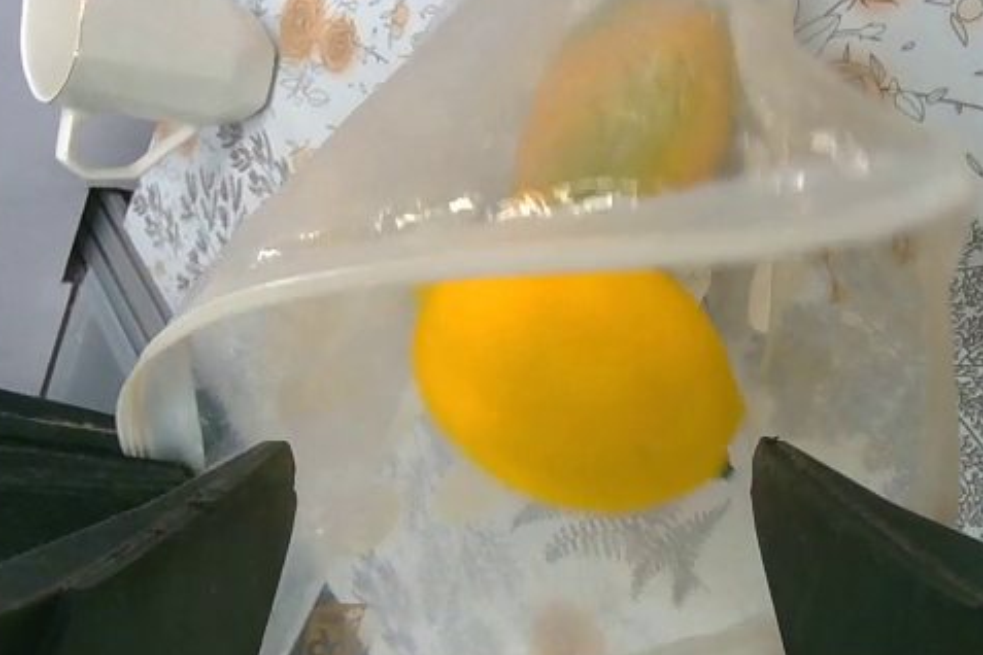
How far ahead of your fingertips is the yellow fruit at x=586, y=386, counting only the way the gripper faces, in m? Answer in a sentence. Counting only the direction the gripper points, the yellow fruit at x=586, y=386 is ahead of the jaw tips by 0.034 m.
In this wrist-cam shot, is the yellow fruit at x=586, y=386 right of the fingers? yes
